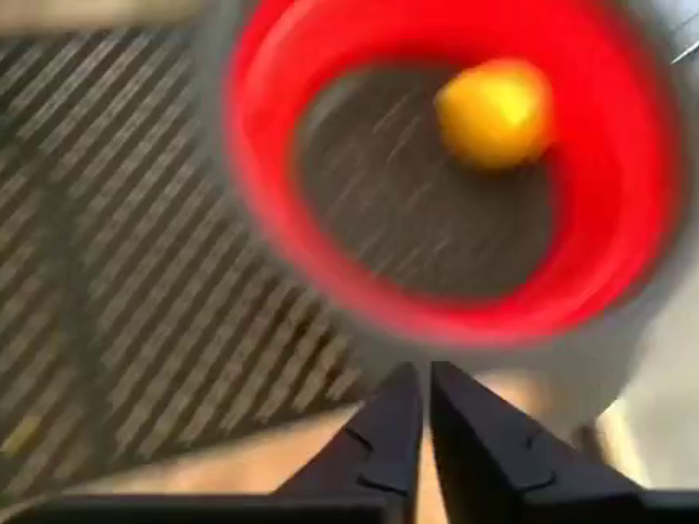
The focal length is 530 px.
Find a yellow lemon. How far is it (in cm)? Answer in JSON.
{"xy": [494, 105], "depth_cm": 24.0}
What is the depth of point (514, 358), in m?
0.167
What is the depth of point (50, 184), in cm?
22.9
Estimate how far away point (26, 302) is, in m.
0.216
